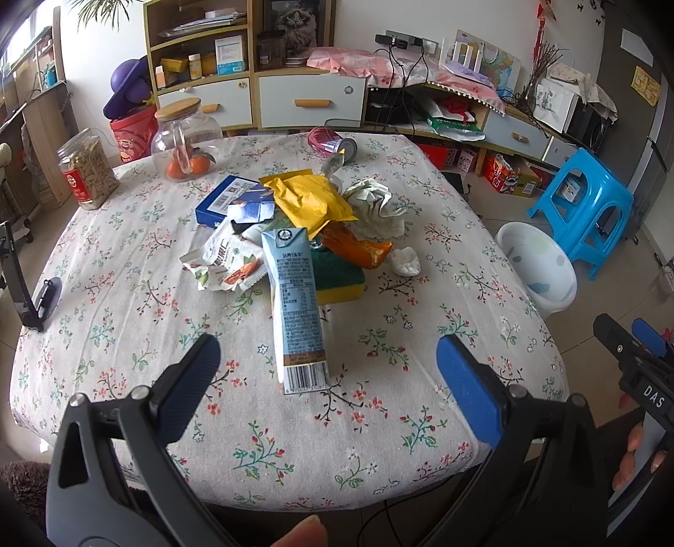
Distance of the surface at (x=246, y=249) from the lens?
0.249 m
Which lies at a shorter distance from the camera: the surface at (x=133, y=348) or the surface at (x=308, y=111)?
the surface at (x=133, y=348)
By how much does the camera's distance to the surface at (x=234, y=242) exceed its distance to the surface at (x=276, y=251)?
0.075 m
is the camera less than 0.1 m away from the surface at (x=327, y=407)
no
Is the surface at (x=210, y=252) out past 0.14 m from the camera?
yes
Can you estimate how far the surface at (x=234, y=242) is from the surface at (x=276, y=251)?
0.097 m
